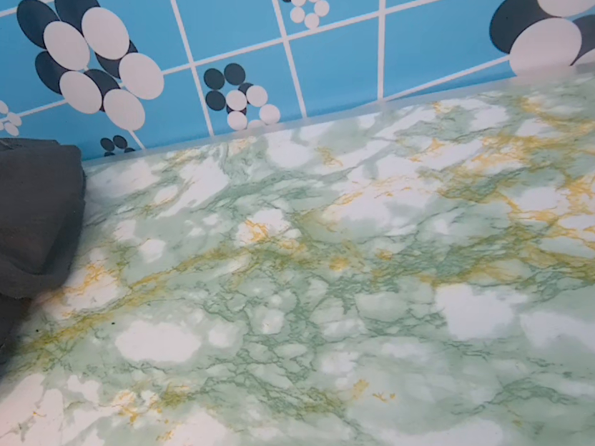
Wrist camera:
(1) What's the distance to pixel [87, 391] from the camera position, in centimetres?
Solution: 37.3 cm
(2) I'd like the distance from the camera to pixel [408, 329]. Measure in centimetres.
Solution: 33.7 cm
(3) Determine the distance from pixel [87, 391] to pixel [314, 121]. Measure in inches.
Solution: 13.4 in
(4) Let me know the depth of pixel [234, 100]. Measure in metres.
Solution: 0.567 m
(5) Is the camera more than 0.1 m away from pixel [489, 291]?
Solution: yes
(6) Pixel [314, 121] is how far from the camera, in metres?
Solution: 0.530 m
